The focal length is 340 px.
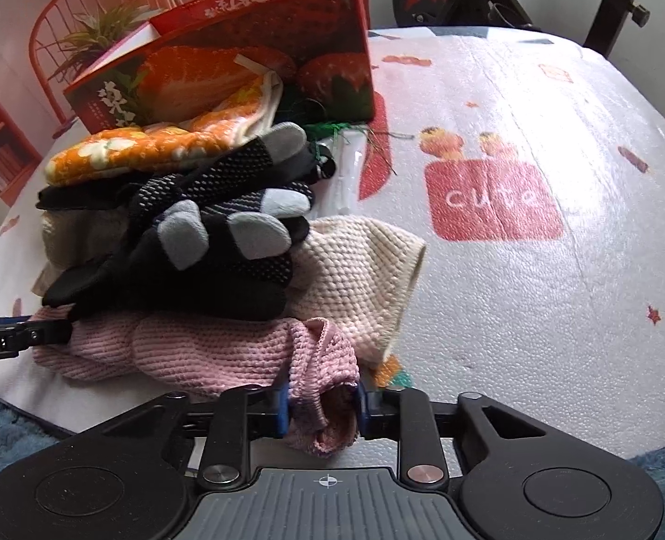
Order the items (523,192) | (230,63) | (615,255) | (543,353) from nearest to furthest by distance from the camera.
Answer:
(543,353), (615,255), (523,192), (230,63)

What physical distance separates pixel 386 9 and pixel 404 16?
126 millimetres

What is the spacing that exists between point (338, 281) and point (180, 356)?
89 millimetres

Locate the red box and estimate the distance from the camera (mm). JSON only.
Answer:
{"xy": [229, 58], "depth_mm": 254}

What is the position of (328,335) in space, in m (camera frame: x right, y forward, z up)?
(-0.002, 0.131, -0.025)

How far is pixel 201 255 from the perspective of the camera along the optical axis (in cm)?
16.1

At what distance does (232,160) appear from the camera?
0.586 feet

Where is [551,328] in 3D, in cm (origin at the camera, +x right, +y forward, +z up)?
(12.7, 17.1, -3.2)

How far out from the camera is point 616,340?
15.5 centimetres

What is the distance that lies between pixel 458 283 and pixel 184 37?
292 mm

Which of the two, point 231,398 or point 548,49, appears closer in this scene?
point 231,398

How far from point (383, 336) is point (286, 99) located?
0.736 ft

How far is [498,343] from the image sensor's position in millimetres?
174

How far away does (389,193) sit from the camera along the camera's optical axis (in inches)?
9.89

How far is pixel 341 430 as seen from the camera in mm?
121

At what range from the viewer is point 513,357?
16.7 cm

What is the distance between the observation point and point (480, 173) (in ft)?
0.814

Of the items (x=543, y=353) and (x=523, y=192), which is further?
(x=523, y=192)
